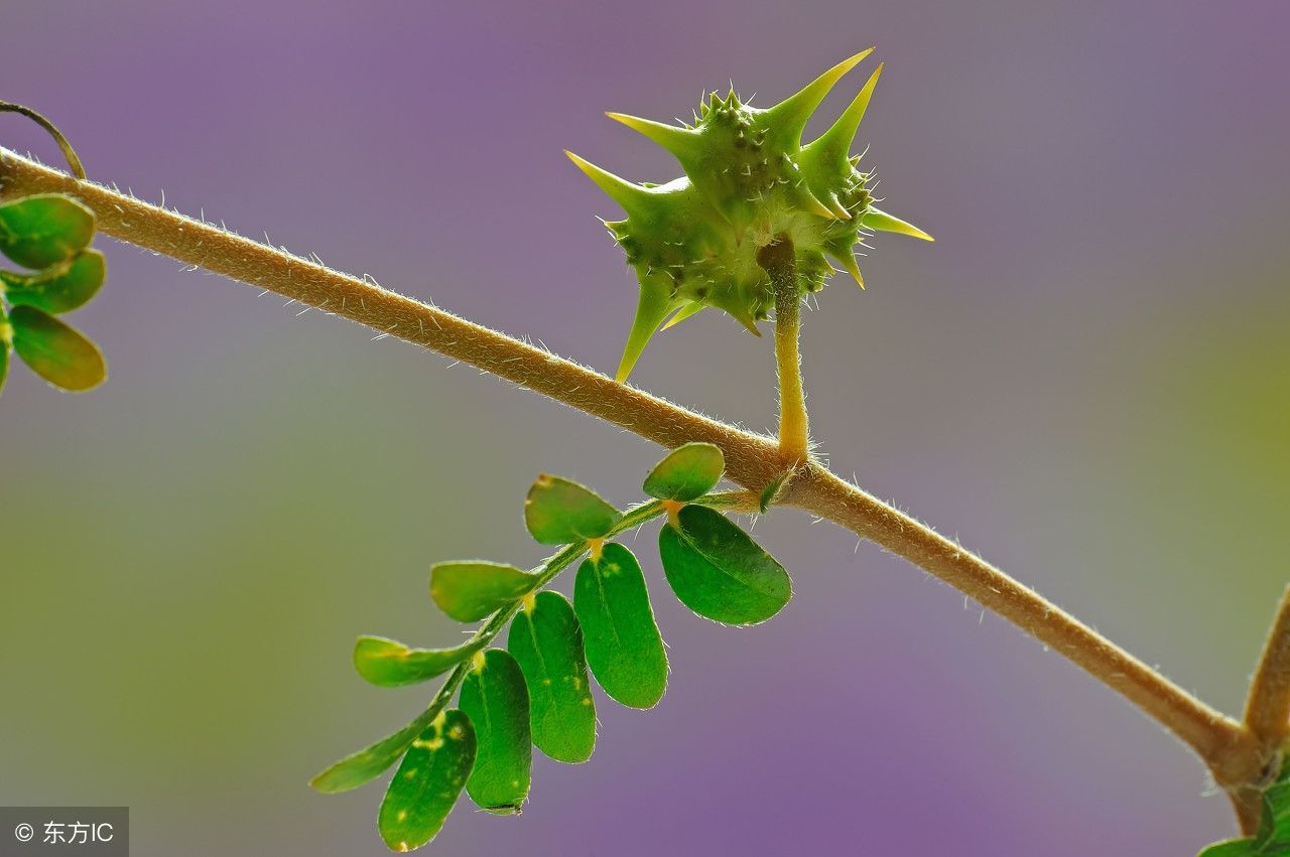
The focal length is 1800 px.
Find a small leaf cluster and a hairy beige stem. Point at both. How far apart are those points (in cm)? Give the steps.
Small leaf cluster: pixel (555, 645), depth ≈ 8.1 cm
Hairy beige stem: pixel (788, 346), depth ≈ 8.2 cm
Difference in the image plane ≈ 1.7 cm
Depth difference = 8.2 − 8.1 = 0.1 cm
Straight-line distance = √(difference in the image plane² + depth difference²) = √(1.7² + 0.1²) = 1.7 cm
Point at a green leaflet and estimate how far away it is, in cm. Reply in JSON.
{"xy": [555, 677], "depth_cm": 8.1}
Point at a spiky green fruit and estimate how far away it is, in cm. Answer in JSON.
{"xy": [743, 207], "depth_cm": 8.0}
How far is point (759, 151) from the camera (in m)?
0.080
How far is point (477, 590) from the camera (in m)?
0.077
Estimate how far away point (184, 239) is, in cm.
7.7
